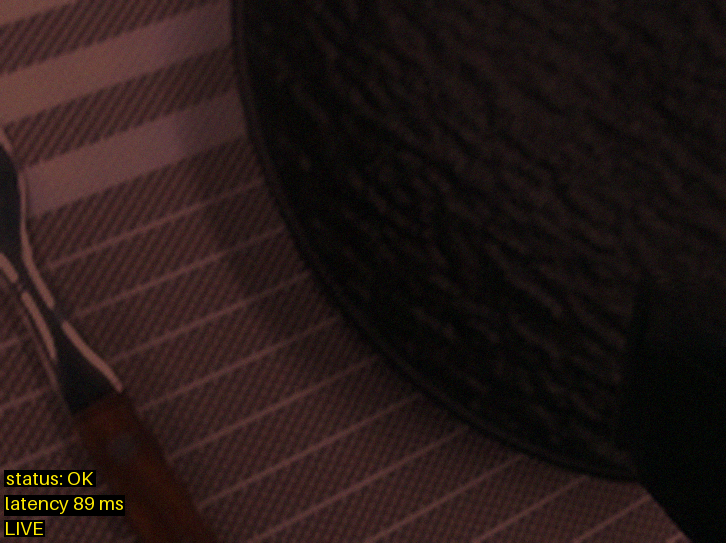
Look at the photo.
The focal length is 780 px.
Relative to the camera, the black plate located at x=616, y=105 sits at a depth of 219 mm.
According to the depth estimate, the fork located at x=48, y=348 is 165 mm from the camera.
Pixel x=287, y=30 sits 176 mm from the camera.
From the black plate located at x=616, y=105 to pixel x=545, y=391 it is 80 mm.
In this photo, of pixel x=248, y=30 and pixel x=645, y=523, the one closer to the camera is pixel x=248, y=30.
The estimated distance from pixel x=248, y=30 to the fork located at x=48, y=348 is 83 mm.
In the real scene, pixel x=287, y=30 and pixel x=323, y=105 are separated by 19 mm, point to point.
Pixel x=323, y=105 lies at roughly 180 mm from the camera.
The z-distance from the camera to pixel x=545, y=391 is 193 mm.
